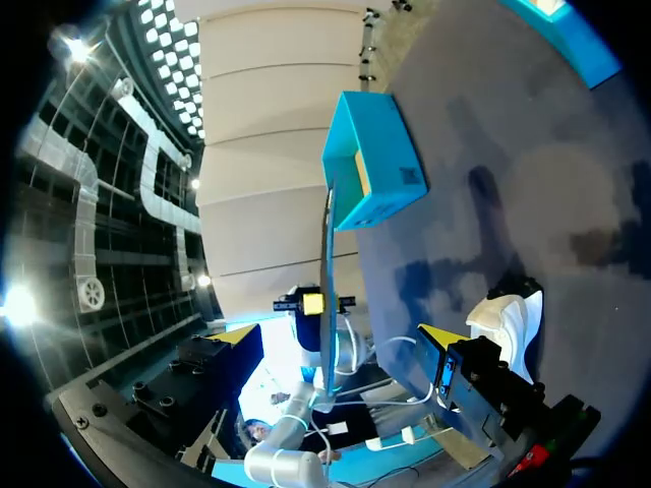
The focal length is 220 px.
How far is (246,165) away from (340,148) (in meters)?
1.45

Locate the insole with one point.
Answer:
(328, 255)

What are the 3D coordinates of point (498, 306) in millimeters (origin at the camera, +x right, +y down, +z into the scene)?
(197, 70, 205)

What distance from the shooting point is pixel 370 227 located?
798 millimetres

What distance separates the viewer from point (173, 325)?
407.7cm

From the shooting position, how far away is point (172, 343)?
3.82 metres

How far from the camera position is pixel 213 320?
17.007ft

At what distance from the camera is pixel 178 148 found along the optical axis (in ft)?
13.97

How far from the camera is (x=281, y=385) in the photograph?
5.101ft

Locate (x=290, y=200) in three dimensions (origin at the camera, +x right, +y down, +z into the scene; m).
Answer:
(-0.436, -0.437, 1.823)

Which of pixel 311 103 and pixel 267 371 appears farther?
pixel 311 103

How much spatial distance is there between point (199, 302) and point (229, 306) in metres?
4.54

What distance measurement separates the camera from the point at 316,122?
6.655ft

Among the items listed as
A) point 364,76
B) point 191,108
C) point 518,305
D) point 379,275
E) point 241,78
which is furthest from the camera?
point 191,108

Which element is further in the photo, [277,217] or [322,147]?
[322,147]

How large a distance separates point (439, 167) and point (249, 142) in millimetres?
2099

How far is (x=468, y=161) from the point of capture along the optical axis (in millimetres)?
303

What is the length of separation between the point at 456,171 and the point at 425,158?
9.7 centimetres
